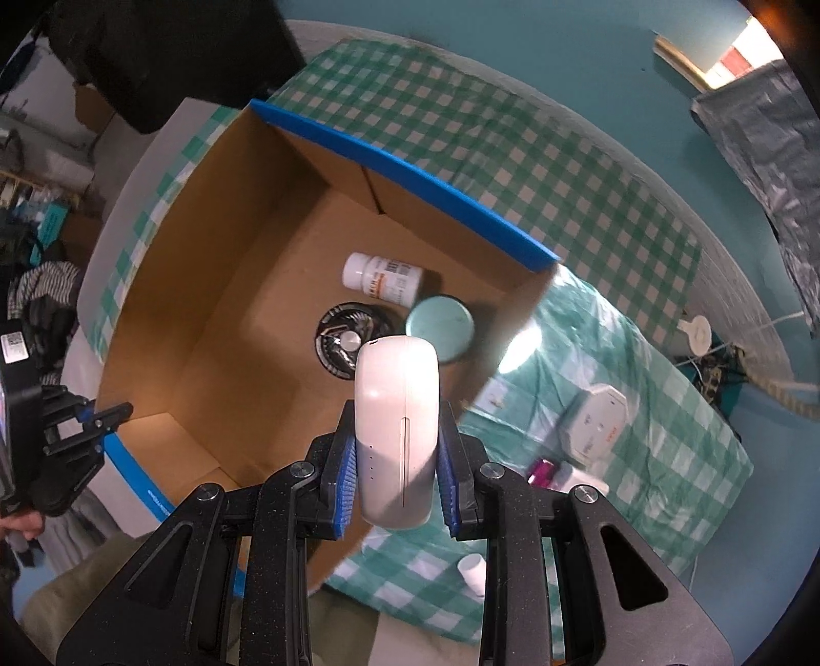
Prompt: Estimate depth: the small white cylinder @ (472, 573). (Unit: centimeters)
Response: Approx. 21.8 cm

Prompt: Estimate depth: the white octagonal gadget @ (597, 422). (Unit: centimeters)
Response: Approx. 21.6 cm

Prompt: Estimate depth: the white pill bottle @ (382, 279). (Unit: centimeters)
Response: Approx. 22.6 cm

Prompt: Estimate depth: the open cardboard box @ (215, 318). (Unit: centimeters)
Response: Approx. 27.6 cm

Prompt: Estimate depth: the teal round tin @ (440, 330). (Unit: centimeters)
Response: Approx. 18.8 cm

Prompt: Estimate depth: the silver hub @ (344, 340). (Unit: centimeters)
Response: Approx. 23.1 cm

